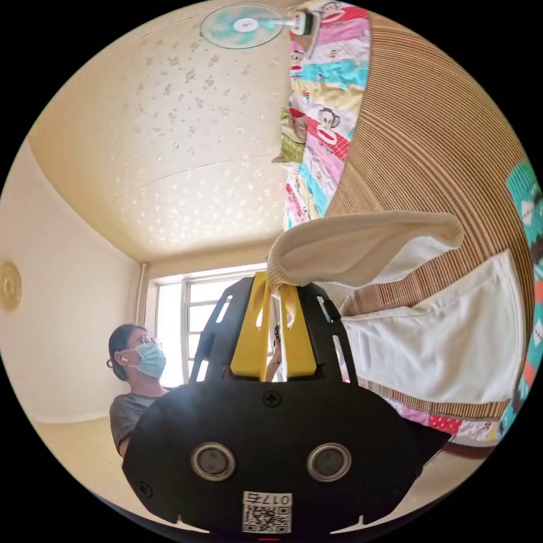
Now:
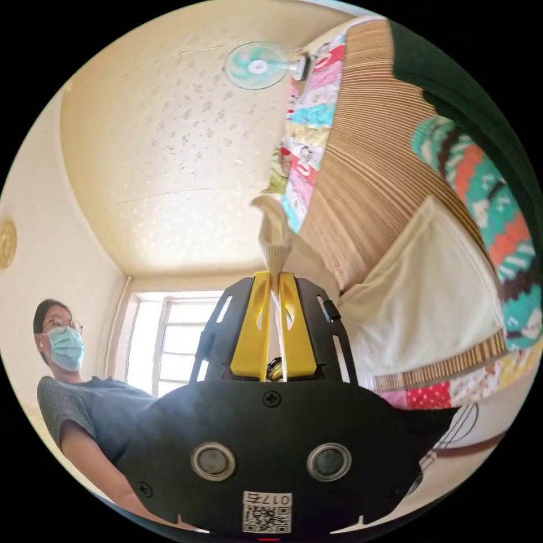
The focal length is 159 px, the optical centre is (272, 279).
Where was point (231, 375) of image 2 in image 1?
on the gripper
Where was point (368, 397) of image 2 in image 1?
on the gripper
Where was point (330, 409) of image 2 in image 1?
on the gripper
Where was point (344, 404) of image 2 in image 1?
on the gripper
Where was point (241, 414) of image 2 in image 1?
on the gripper
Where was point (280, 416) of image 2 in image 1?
on the gripper
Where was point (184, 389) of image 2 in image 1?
on the gripper
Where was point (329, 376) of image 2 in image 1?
on the gripper
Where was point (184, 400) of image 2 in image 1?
on the gripper
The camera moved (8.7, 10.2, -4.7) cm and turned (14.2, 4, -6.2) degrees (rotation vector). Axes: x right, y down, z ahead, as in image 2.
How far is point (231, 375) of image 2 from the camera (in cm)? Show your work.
Same point in image 1: it moves with the camera, so can't triangulate
Depth ≈ 5.9 cm
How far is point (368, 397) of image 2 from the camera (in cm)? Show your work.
Same point in image 1: it moves with the camera, so can't triangulate
Depth ≈ 4.2 cm
